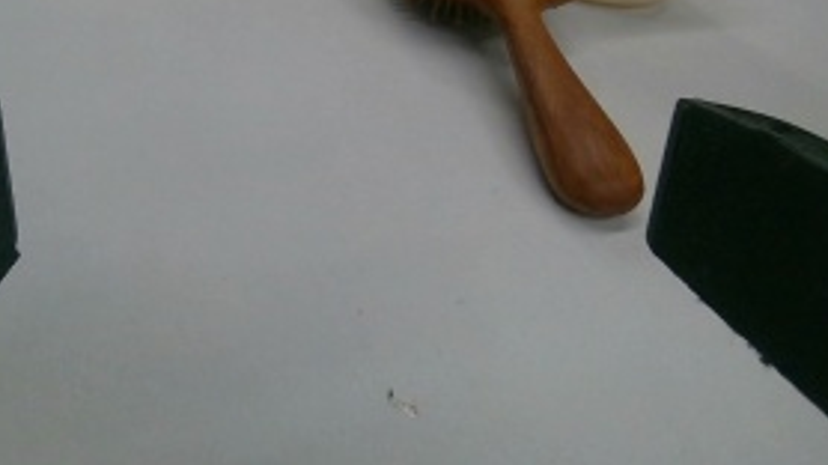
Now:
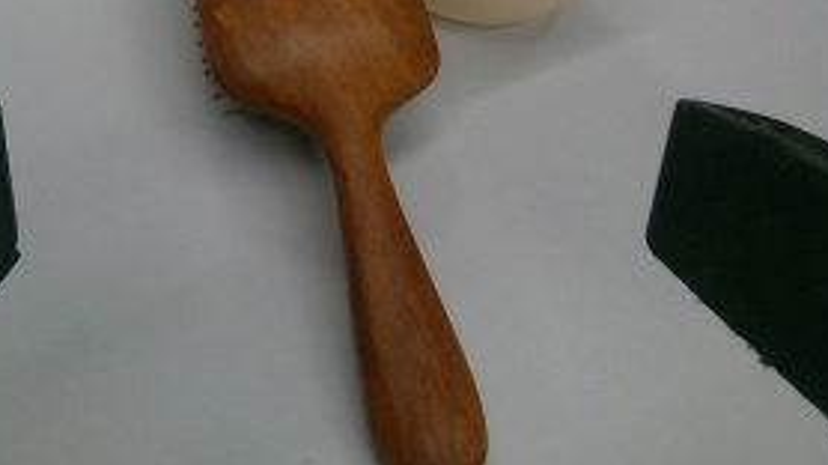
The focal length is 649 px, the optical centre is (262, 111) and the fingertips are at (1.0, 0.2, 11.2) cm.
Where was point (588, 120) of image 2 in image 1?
[702, 67]
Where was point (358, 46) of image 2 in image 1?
out of view
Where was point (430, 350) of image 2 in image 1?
[593, 118]
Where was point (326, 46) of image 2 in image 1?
out of view
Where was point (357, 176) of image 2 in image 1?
[525, 26]
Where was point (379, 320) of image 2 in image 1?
[552, 99]
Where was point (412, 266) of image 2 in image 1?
[571, 76]
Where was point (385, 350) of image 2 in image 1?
[556, 113]
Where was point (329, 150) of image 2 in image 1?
[501, 15]
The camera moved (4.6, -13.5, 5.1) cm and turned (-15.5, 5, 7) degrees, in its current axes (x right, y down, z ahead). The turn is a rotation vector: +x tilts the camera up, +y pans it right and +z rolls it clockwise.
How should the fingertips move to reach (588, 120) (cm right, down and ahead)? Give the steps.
Same point in image 1: (702, 67)
Lens distortion: small
Corrected for the turn = (702, 67) rotated by (15.5, -5, -7) degrees = (630, -162)
Shift in y = -162 - 120 = -282 px
Pixels from centre = -162 - 111 = -273 px
Depth = (focal length · move down - pixels from centre · move ahead) / shift = (649 · (-13.5) - (-273) · 5.1) / (-282) = (-8761.5 - (-1392.3)) / (-282) = -7369.2 / (-282) = 26.1 cm
Right of the camera = (x - centre x) · depth / focal length = (588 - 262) · 26.1 / 649 = 13.1 cm
Down from the camera = (y - centre y) · depth / focal length = (120 - 111) · 26.1 / 649 = 0.4 cm
From the fingertips = (right, down, depth) - fingertips = (13.1, 0.4, 26.1) - (1.0, 0.2, 11.2) = (12.1, 0.2, 14.9) cm
Between the fingers? no
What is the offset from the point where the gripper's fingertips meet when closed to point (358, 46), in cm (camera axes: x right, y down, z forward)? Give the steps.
Same point in image 1: out of view, so can't triangulate
Depth by eye ≈ 21.8 cm
Right of the camera = (x - centre x) · depth / focal length = (358 - 262) · 21.8 / 649 = 3.2 cm
Down from the camera = (y - centre y) · depth / focal length = (46 - 111) · 21.8 / 649 = -2.2 cm
From the fingertips = (right, down, depth) - fingertips = (3.2, -2.2, 21.8) - (1.0, 0.2, 11.2) = (2.2, -2.4, 10.6) cm
Between the fingers? no
